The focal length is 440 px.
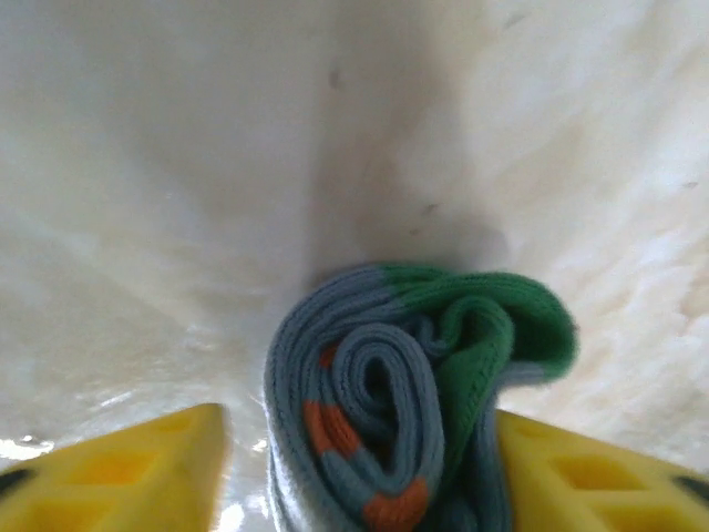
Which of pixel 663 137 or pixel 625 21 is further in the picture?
pixel 663 137

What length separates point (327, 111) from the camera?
7.0 centimetres

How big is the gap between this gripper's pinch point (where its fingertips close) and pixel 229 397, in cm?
3.8

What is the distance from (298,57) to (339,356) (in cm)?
5.3

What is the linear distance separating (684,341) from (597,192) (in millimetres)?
143

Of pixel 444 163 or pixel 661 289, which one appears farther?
pixel 661 289

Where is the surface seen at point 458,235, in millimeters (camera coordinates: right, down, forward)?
(25, -8, 100)

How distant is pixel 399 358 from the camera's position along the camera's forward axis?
8.4 centimetres

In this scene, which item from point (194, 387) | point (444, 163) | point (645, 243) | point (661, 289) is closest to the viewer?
point (444, 163)

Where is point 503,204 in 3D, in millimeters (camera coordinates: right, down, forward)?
(35, -15, 98)

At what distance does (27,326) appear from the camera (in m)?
0.080

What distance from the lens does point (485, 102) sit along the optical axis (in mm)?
78

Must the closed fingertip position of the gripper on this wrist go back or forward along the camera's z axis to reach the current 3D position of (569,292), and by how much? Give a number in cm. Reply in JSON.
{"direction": "forward", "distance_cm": 4.1}

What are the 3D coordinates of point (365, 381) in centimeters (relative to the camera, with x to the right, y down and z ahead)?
(0.3, 2.2, 8.4)

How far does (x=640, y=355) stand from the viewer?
0.194 meters

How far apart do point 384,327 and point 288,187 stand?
0.108 feet

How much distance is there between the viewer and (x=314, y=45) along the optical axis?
0.206 feet

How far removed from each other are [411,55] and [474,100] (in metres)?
0.016

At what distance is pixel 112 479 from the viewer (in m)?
0.073

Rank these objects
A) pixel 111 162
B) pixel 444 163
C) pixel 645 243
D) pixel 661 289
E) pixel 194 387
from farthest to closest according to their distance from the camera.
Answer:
1. pixel 661 289
2. pixel 645 243
3. pixel 194 387
4. pixel 444 163
5. pixel 111 162

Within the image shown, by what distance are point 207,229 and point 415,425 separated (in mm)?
51

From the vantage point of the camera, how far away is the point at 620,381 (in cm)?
21.0

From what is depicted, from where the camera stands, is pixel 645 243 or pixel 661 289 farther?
pixel 661 289

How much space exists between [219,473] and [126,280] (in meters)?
0.045

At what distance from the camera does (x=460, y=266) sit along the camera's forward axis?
0.356ft

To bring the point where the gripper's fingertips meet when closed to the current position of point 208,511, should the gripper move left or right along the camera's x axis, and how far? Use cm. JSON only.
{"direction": "left", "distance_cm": 2.8}

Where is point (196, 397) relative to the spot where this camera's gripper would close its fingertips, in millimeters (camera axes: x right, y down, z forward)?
(-39, -2, 17)
